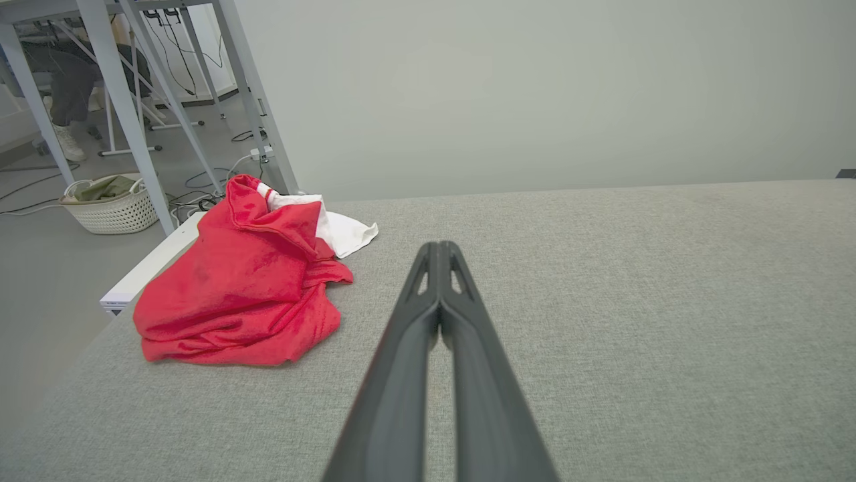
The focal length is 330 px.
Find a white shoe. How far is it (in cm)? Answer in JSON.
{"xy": [61, 131], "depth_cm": 172.7}
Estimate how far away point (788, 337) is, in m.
0.237
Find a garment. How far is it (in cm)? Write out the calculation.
Position in the image: (236, 306)
Edges: (198, 362), (320, 207)
Apparent size = sqrt((320 - 198)^2 + (362 - 207)^2) = 197 px
Physical size: about 16.7 cm
Depth = focal length * physical size / apparent size = 330 * 16.7 / 197 = 28.0 cm
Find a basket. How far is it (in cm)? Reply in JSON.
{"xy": [123, 215], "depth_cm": 107.8}
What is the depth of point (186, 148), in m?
1.822
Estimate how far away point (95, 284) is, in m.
0.933
